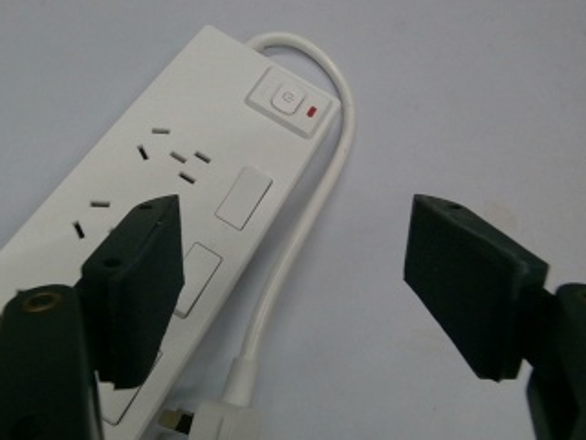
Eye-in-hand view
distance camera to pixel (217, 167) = 181 mm
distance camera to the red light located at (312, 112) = 200 mm
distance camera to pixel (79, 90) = 204 mm
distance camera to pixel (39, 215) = 157 mm
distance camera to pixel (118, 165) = 171 mm
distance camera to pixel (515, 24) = 297 mm
